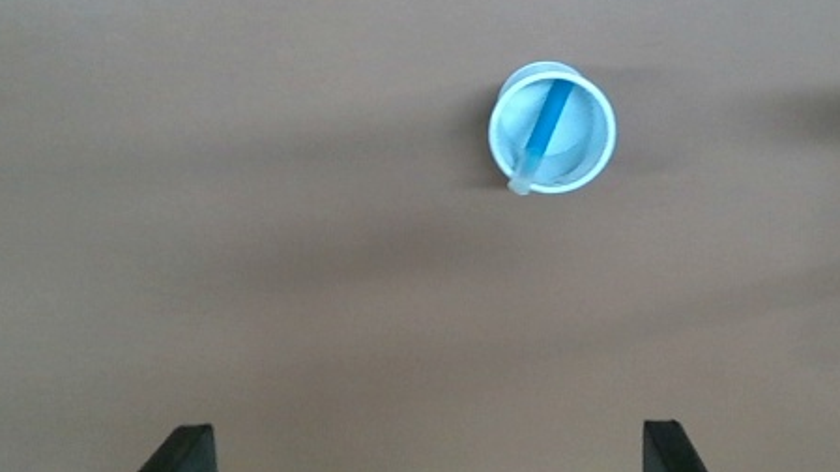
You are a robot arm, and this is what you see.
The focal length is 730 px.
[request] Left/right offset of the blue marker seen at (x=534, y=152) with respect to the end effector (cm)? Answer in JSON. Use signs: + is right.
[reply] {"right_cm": 5.6}
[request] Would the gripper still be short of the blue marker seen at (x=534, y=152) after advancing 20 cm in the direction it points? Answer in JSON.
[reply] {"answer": true}
